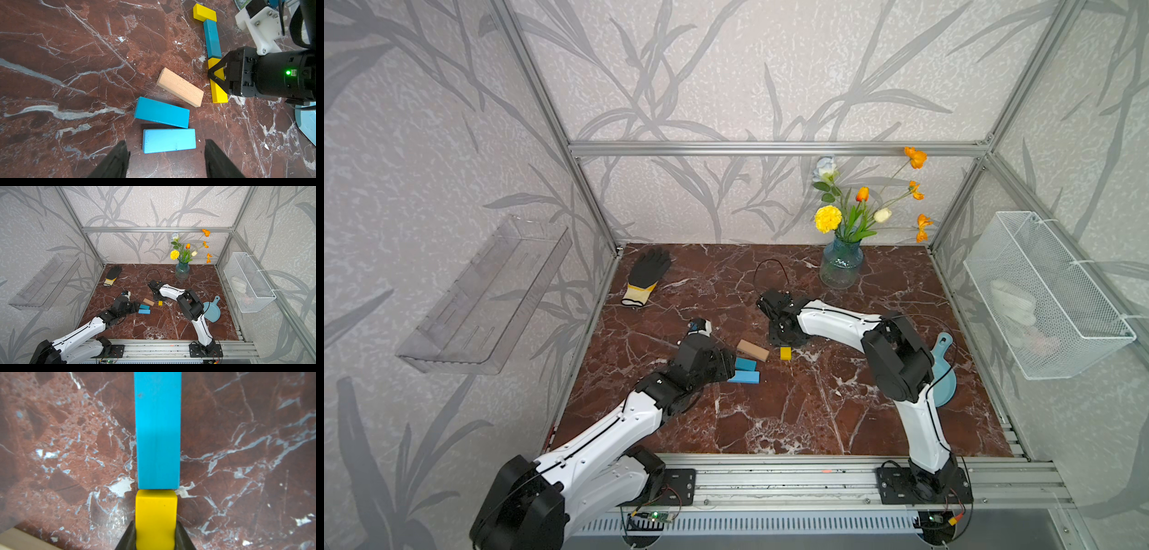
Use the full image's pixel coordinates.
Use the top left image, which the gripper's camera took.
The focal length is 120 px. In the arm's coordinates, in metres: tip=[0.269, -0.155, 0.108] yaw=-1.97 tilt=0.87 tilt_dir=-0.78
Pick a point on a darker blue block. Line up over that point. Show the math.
Darker blue block: at (162, 112)
Spot straight below the gripper: (139, 133)
Error right in the picture ≈ 0.030 m
Error up in the picture ≈ 0.029 m
Picture right, in the arm's axes = (cos(yaw), sin(yaw)) = (cos(-1.97), sin(-1.97)) = (-0.389, -0.921)
Picture up, in the arm's axes = (-sin(yaw), cos(yaw)) = (0.921, -0.389)
Move = error right * picture right + error up * picture up = 0.030 * (-0.389, -0.921) + 0.029 * (0.921, -0.389) = (0.015, -0.039) m
New position = tip + move = (0.269, -0.155) + (0.015, -0.039) = (0.284, -0.194) m
Distance to move = sqrt(0.015^2 + (-0.039)^2) = 0.042 m
Lined up before moving (within 0.02 m)? 0.042 >= 0.02, so no
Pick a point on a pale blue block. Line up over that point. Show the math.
Pale blue block: at (180, 144)
Spot straight below the gripper: (139, 133)
Error right in the picture ≈ 0.063 m
Error up in the picture ≈ -0.015 m
Picture right, in the arm's axes = (cos(yaw), sin(yaw)) = (cos(-1.97), sin(-1.97)) = (-0.389, -0.921)
Picture up, in the arm's axes = (-sin(yaw), cos(yaw)) = (0.921, -0.389)
Move = error right * picture right + error up * picture up = 0.063 * (-0.389, -0.921) + (-0.015) * (0.921, -0.389) = (-0.038, -0.052) m
New position = tip + move = (0.269, -0.155) + (-0.038, -0.052) = (0.231, -0.207) m
Distance to move = sqrt((-0.038)^2 + (-0.052)^2) = 0.064 m
Lined up before moving (within 0.02 m)? 0.064 >= 0.02, so no
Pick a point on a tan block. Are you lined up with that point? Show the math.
Tan block: at (179, 86)
Spot straight below the gripper: (139, 133)
Error right in the picture ≈ 0.064 m
Error up in the picture ≈ 0.072 m
Picture right, in the arm's axes = (cos(yaw), sin(yaw)) = (cos(-1.97), sin(-1.97)) = (-0.389, -0.921)
Picture up, in the arm's axes = (-sin(yaw), cos(yaw)) = (0.921, -0.389)
Move = error right * picture right + error up * picture up = 0.064 * (-0.389, -0.921) + 0.072 * (0.921, -0.389) = (0.041, -0.087) m
New position = tip + move = (0.269, -0.155) + (0.041, -0.087) = (0.310, -0.242) m
Distance to move = sqrt(0.041^2 + (-0.087)^2) = 0.096 m
Lined up (within 0.02 m)? 0.096 >= 0.02, so no
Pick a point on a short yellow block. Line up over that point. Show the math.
Short yellow block: at (204, 12)
Spot straight below the gripper: (139, 133)
Error right in the picture ≈ 0.135 m
Error up in the picture ≈ 0.250 m
Picture right, in the arm's axes = (cos(yaw), sin(yaw)) = (cos(-1.97), sin(-1.97)) = (-0.389, -0.921)
Picture up, in the arm's axes = (-sin(yaw), cos(yaw)) = (0.921, -0.389)
Move = error right * picture right + error up * picture up = 0.135 * (-0.389, -0.921) + 0.250 * (0.921, -0.389) = (0.178, -0.222) m
New position = tip + move = (0.269, -0.155) + (0.178, -0.222) = (0.447, -0.377) m
Distance to move = sqrt(0.178^2 + (-0.222)^2) = 0.285 m
Lined up before moving (within 0.02 m)? 0.285 >= 0.02, so no
